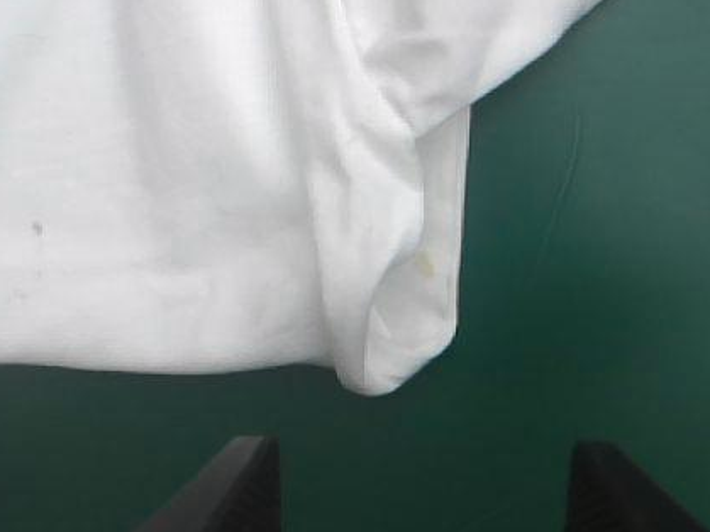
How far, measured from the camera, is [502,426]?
0.199 meters

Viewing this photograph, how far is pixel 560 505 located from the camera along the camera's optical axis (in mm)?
200

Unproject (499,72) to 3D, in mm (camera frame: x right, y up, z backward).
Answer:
(29, 38, -165)

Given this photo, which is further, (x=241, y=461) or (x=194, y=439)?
(x=194, y=439)

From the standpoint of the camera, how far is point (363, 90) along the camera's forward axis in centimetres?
16.6

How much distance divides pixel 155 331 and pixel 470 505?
3.42 inches

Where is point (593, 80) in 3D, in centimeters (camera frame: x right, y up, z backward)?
(5.3, 4.1, -18.4)

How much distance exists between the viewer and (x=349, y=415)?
0.204 m

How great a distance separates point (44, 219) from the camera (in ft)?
0.664

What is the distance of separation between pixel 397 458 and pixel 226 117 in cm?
9.0

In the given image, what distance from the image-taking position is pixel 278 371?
0.674ft

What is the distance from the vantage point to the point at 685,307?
0.189 meters

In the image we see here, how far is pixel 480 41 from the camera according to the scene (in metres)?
0.162

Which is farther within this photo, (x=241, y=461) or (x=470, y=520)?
(x=470, y=520)

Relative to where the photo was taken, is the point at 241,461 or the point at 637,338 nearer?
the point at 241,461

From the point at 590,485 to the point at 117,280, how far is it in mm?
132

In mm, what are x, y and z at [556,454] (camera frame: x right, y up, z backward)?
(49, -46, -198)

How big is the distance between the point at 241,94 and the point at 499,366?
8.6 centimetres

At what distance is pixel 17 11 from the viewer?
0.640 feet

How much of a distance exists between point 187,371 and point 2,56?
8.3 cm

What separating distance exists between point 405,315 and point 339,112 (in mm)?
51
